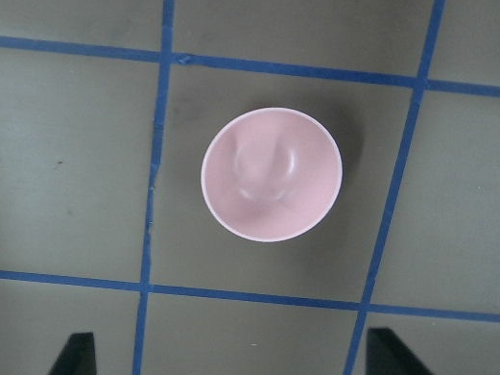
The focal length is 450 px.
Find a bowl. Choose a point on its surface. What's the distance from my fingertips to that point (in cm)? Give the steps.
Where the fingertips would meet: pixel (227, 341), depth: about 16.0 cm
Bowl: pixel (273, 164), depth: about 42.9 cm
Ahead = object depth - fingertip depth = 42.9 - 16.0 = 26.9 cm
Right of the fingertips: about 6.4 cm
Down from the fingertips: about -7.3 cm
Distance = sqrt(ahead^2 + right^2 + down^2) = sqrt(26.9^2 + 6.4^2 + (-7.3)^2) = 28.6 cm
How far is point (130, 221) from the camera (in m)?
0.452
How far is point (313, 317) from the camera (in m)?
0.484
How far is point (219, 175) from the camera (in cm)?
41.2
